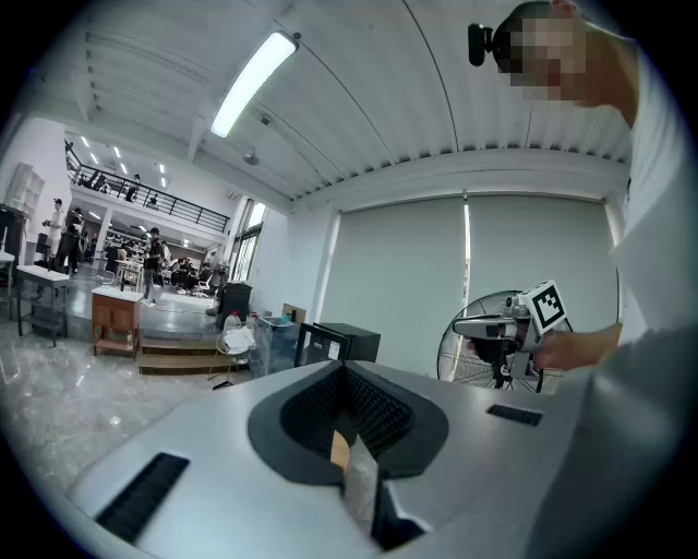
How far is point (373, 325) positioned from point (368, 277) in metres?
0.597

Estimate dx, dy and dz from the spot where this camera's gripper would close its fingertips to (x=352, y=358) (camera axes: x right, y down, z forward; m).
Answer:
(0.034, 0.435, 0.839)

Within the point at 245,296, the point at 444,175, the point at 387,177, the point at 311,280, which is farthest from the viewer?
the point at 245,296

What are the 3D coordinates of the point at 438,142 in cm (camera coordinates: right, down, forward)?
(96.3, -141.8, 127.6)

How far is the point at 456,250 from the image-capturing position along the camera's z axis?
1496 mm

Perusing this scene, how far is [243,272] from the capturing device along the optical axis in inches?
192.43

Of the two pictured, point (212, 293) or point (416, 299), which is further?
point (212, 293)

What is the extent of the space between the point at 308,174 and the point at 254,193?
1.037 metres

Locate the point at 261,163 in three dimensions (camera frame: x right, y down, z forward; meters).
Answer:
(-1.246, -1.707, 1.967)

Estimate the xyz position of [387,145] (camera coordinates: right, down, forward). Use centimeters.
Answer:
(46.2, -148.1, 150.3)

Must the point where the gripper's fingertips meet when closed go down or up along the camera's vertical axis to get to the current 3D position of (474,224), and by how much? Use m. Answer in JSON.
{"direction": "up", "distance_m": 0.623}

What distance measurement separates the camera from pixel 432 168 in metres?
1.472

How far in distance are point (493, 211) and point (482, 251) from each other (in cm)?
47.8

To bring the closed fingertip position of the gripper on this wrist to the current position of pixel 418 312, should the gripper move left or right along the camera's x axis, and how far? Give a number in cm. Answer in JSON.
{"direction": "right", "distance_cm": 74.7}

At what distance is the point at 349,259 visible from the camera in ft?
7.490

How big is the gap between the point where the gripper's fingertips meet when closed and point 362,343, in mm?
982

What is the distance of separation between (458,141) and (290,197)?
2832mm

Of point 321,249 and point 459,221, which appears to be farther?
point 321,249

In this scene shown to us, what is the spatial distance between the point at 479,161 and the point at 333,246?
84.20 inches

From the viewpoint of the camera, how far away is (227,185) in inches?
82.82

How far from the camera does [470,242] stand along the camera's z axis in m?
1.413

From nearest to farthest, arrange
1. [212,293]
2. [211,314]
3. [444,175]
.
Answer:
[444,175] < [211,314] < [212,293]

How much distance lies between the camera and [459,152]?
50.72 inches

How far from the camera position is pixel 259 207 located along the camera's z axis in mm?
5474

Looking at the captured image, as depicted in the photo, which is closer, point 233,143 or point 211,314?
point 233,143

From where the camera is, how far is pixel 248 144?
62.29 inches

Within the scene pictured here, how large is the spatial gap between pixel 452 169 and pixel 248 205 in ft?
24.167
